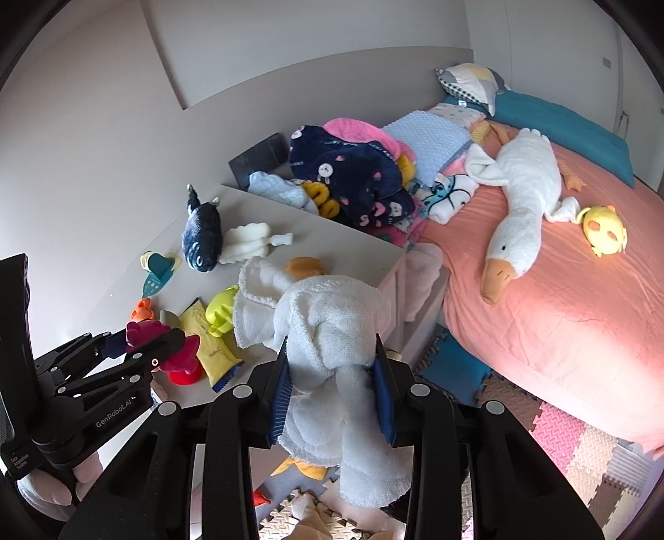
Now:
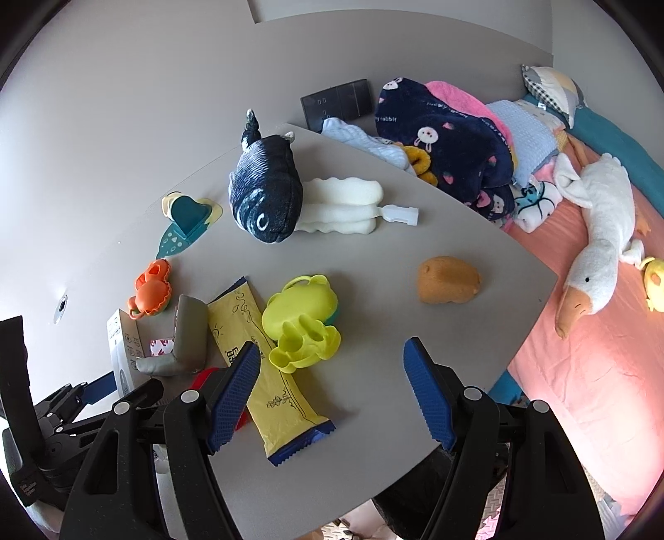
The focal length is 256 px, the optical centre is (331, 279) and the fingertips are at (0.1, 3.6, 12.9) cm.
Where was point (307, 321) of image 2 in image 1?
[226, 308]
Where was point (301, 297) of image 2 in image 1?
[222, 296]
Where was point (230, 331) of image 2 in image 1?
[191, 326]
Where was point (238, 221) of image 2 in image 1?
[189, 263]
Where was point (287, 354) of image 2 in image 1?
[217, 327]
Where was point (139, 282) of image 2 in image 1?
[133, 314]
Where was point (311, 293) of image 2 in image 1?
[227, 293]
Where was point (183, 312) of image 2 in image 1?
[163, 319]
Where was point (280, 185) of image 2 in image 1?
[206, 238]
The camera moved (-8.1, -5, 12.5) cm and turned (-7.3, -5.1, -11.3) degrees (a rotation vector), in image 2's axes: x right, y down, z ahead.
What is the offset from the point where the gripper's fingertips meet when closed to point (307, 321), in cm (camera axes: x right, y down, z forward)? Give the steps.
In image 1: (226, 308)
Lens distortion: small
With the camera's turn undone = (226, 308) rotated by (7.3, 5.1, 11.3) degrees = (251, 257)
Parallax in y = 257 - 321 = -64 px
Pixels from centre = 257 - 279 = -22 px
Depth = (focal length · move down - pixels from centre · move ahead) / parallax = (256 · (-5) - (-22) · 12.5) / (-64) = (-1280 - (-275)) / (-64) = -1005 / (-64) = 15.7 cm
Right of the camera = (x - centre x) · depth / focal length = (307 - 331) · 15.7 / 256 = -1.5 cm
Down from the camera = (y - centre y) · depth / focal length = (321 - 279) · 15.7 / 256 = 2.6 cm
From the fingertips = (right, down, depth) - fingertips = (-1.5, 2.6, 15.7) - (0.1, 3.6, 12.9) = (-1.6, -1.0, 2.8) cm
Would the fingertips close on that exact spot? no
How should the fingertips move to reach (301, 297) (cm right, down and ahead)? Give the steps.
In image 1: (222, 296)
Lens distortion: too large to triangulate
Estimated depth ≈ 16.5 cm
Right of the camera = (x - centre x) · depth / focal length = (301 - 331) · 16.5 / 256 = -1.9 cm
Down from the camera = (y - centre y) · depth / focal length = (297 - 279) · 16.5 / 256 = 1.2 cm
From the fingertips = (right, down, depth) - fingertips = (-1.9, 1.2, 16.5) - (0.1, 3.6, 12.9) = (-2.0, -2.4, 3.6) cm
Would the fingertips close on that exact spot? no
